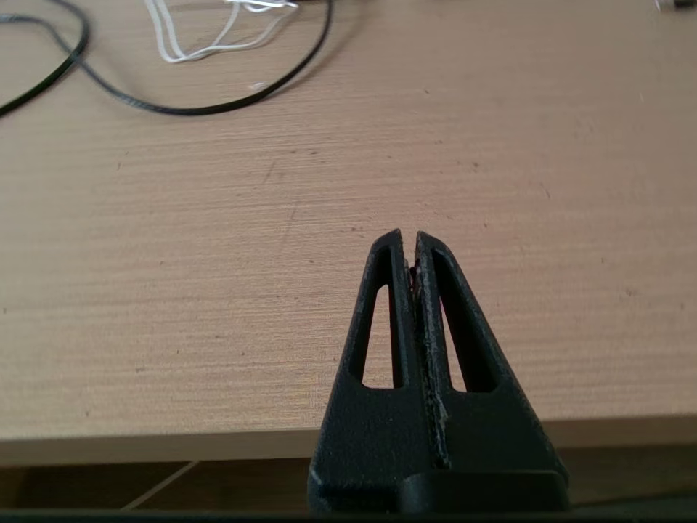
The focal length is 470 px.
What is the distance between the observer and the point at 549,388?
211mm

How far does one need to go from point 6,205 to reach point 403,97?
0.872 feet

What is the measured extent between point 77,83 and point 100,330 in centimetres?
22.2

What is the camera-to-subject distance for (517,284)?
24.3 centimetres

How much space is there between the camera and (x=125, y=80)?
368 mm

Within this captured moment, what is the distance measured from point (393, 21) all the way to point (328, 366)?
0.312 metres

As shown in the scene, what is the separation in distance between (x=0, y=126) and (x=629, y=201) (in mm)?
421

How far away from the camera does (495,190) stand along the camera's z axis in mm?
281

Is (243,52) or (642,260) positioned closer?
(642,260)

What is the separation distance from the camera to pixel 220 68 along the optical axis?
367 millimetres

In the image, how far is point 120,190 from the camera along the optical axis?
30.2 cm

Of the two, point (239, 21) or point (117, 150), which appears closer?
point (117, 150)

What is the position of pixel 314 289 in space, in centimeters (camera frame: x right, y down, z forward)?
(-1.8, 1.5, 25.3)

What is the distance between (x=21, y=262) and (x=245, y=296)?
0.135m

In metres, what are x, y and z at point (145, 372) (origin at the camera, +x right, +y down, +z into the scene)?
(-0.099, 0.054, 0.236)

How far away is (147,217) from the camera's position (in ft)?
0.947

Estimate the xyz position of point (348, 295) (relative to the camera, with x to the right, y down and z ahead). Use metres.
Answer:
(0.000, 0.017, 0.249)

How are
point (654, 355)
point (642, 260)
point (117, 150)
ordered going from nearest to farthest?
1. point (654, 355)
2. point (642, 260)
3. point (117, 150)

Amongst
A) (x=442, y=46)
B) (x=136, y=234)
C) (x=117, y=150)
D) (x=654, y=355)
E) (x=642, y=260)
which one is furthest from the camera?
(x=442, y=46)

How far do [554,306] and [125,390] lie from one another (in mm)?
214

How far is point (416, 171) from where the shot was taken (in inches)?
11.50

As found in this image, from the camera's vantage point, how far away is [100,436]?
22.0 cm

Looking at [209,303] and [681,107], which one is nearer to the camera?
[209,303]
